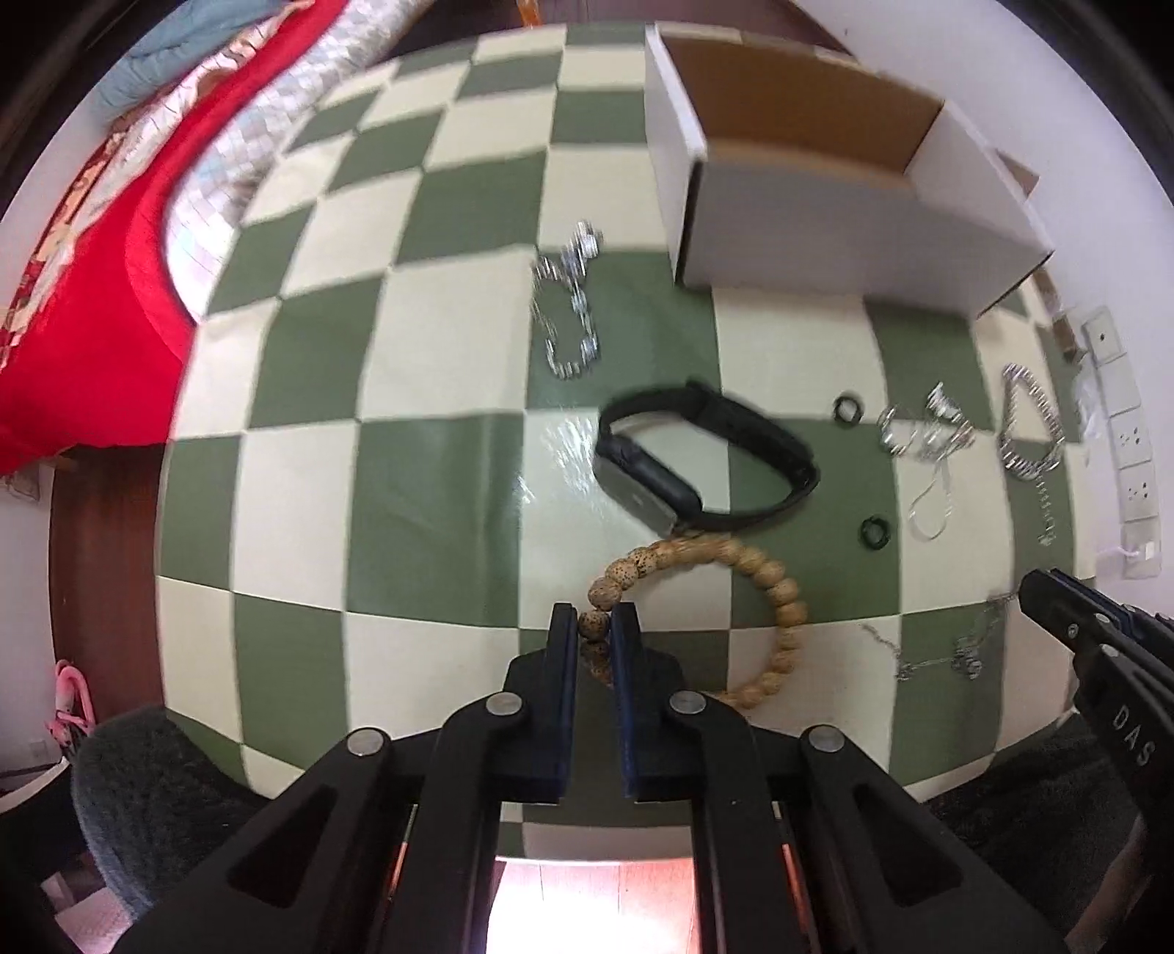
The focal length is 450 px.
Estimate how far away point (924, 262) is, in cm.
13.5
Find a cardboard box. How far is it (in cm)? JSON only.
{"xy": [805, 170], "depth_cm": 10.3}
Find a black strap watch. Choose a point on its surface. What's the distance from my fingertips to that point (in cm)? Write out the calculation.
Where the fingertips would meet: at (589, 614), depth ≈ 13.1 cm
Black strap watch: at (633, 478), depth ≈ 13.5 cm
Ahead = object depth − fingertip depth = 13.5 − 13.1 = 0.4 cm
Right of the fingertips ≈ 1.3 cm
Down from the fingertips ≈ -4.0 cm
Distance = √(ahead² + right² + down²) = √(0.4² + 1.3² + (-4.0)²) = 4.2 cm
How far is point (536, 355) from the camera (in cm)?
17.5
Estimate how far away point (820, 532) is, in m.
0.157
